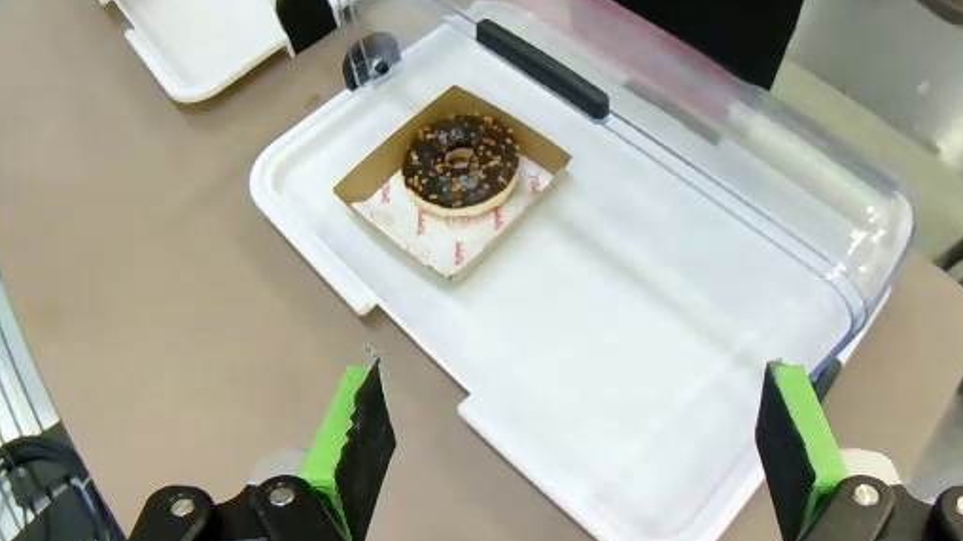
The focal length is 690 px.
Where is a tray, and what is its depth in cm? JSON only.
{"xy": [593, 345], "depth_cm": 47.4}
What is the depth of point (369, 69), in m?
0.563
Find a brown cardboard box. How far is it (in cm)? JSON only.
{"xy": [366, 176], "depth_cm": 53.3}
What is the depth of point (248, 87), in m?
0.624
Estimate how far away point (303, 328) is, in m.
0.486
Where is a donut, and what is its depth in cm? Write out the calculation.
Pixel: (464, 157)
Edges: (403, 166), (519, 166)
Size in the image = 519 - 403 = 116 px
Real size ~ 9.2 cm
Distance = focal length * real size / size in the image = 690 * 9.2 / 116 = 54.7 cm
